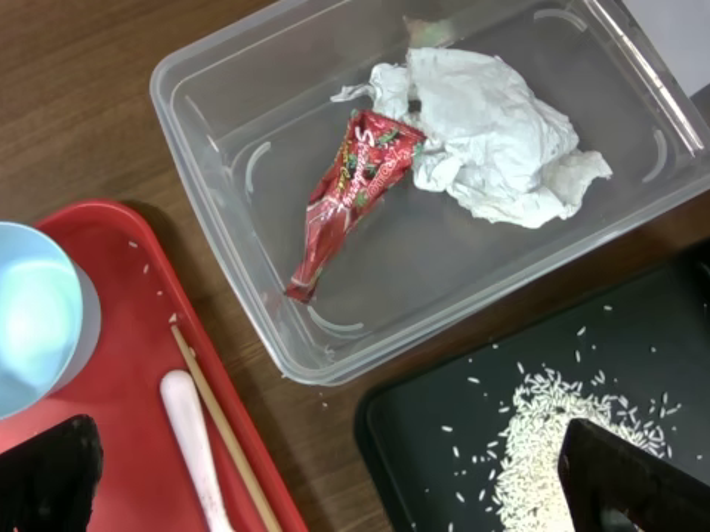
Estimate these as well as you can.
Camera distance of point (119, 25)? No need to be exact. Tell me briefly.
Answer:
Close to 36 cm.
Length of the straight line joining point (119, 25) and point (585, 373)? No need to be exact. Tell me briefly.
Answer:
approx 42 cm
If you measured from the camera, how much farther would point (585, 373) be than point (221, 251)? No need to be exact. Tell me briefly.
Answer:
9 cm, approximately.
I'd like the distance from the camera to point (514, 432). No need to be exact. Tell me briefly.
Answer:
31 cm from the camera.
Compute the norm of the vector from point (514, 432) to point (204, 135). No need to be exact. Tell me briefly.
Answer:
Estimated: 27 cm.
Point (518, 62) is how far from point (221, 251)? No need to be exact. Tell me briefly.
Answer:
About 26 cm.
